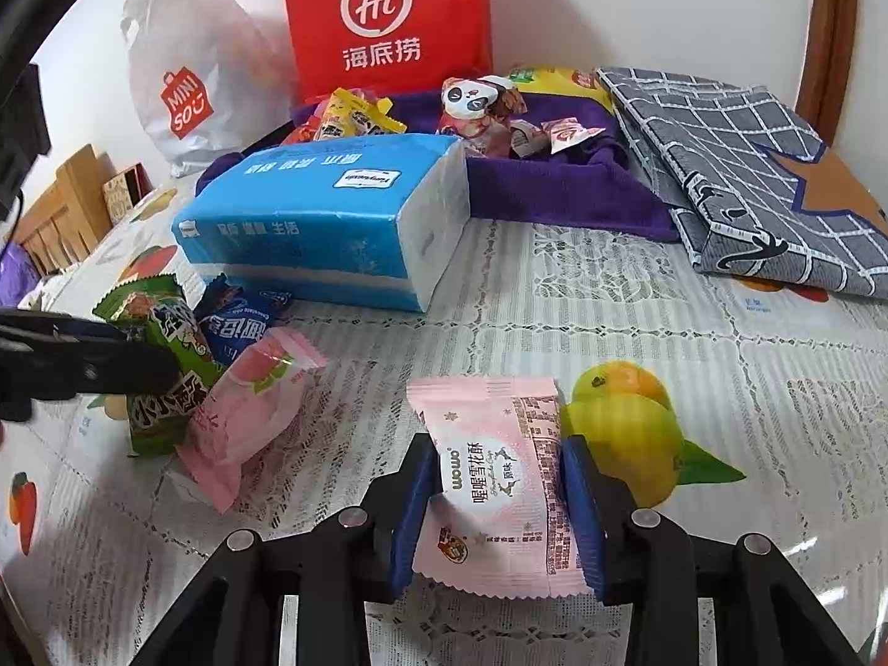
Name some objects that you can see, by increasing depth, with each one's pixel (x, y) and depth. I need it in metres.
1. blue tissue pack: [375, 221], 0.131 m
2. dark blue snack packet: [231, 318], 0.150 m
3. purple cloth: [588, 184], 0.199 m
4. panda snack packet: [480, 111], 0.214 m
5. yellow snack packet: [346, 114], 0.229 m
6. purple cloth: [223, 163], 0.253 m
7. yellow snack packet: [551, 80], 0.349 m

